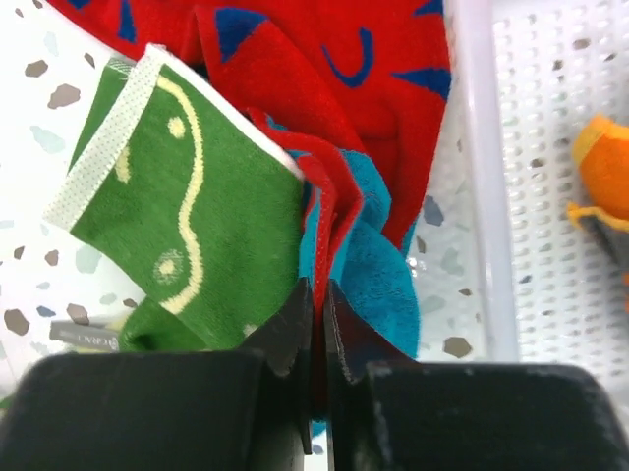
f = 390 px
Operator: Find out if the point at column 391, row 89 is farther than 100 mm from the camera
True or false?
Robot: true
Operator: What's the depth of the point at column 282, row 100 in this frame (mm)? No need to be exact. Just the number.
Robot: 210
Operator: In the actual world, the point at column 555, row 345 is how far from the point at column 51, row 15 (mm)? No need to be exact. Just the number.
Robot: 388
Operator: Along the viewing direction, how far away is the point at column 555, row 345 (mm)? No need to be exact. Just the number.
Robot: 276
